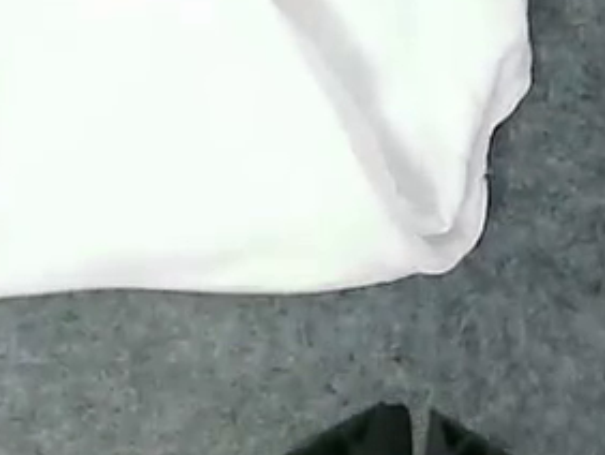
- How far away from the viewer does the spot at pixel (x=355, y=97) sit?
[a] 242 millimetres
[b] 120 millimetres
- [a] 242 millimetres
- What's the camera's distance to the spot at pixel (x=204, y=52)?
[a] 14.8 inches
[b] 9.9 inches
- [b] 9.9 inches
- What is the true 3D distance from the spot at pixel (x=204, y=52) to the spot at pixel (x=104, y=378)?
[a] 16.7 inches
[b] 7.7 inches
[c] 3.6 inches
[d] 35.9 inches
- [c] 3.6 inches
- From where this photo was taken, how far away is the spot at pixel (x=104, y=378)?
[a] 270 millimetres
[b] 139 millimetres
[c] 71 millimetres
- [a] 270 millimetres
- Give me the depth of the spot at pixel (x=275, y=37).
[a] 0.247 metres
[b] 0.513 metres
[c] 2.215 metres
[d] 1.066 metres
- [a] 0.247 metres
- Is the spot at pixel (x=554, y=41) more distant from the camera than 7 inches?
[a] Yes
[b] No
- [a] Yes
